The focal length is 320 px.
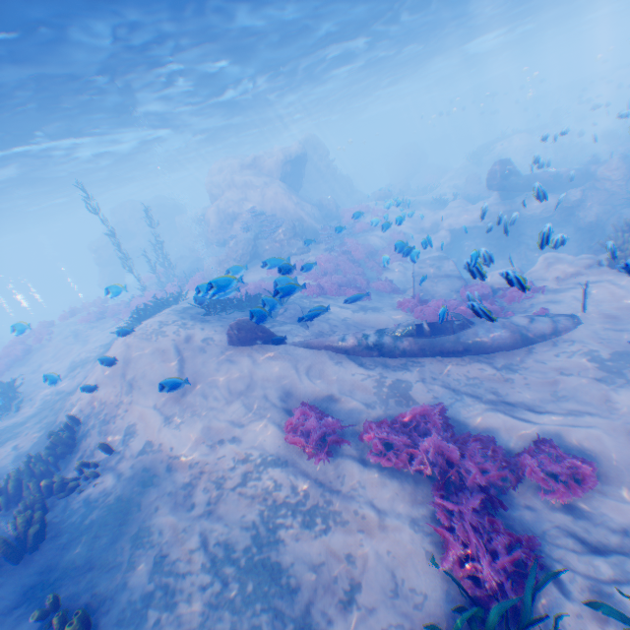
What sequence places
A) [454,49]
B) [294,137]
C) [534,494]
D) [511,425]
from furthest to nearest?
[294,137]
[454,49]
[511,425]
[534,494]

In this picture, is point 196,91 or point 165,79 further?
point 196,91

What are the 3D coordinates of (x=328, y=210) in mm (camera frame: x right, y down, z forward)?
(1100, -8679, 26078)

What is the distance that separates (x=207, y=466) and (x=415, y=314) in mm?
8394

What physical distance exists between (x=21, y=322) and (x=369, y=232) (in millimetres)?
19600

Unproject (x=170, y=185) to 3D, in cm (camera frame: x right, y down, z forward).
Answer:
(-2753, -2471, 6012)

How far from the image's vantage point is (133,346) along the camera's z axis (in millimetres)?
10578

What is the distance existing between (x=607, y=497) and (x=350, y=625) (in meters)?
4.63

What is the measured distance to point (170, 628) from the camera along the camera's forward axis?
16.1 feet

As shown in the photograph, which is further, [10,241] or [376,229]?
[10,241]

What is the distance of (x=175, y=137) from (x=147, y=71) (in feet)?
47.1

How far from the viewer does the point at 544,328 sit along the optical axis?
9055 mm

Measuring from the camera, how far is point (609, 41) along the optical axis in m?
77.9

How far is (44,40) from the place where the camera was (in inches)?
416

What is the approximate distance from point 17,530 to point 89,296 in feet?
173

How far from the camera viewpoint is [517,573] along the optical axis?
14.9 ft

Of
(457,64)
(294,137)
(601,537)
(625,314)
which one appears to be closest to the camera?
(601,537)

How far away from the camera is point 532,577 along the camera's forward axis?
4.34 m

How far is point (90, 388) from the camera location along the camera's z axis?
8.85 metres

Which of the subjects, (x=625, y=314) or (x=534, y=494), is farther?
(x=625, y=314)

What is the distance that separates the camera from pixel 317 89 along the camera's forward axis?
28250mm

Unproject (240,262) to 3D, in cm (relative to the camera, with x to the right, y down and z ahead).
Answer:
(-484, -343, 2052)

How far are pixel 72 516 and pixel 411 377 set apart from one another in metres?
8.64
